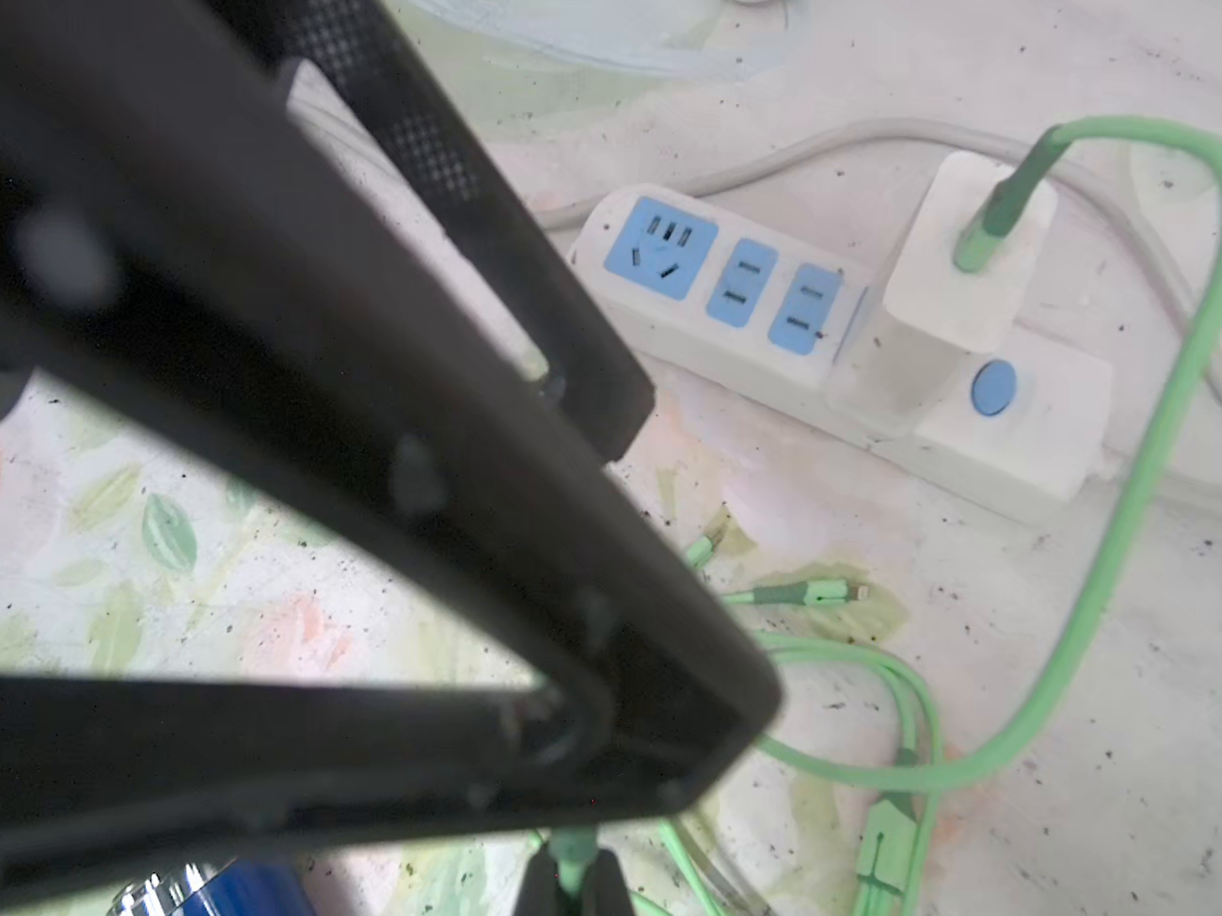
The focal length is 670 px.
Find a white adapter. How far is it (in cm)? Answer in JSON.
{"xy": [900, 360], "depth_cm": 18.8}
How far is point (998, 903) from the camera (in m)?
0.209
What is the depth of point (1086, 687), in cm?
22.3
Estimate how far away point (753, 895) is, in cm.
21.6
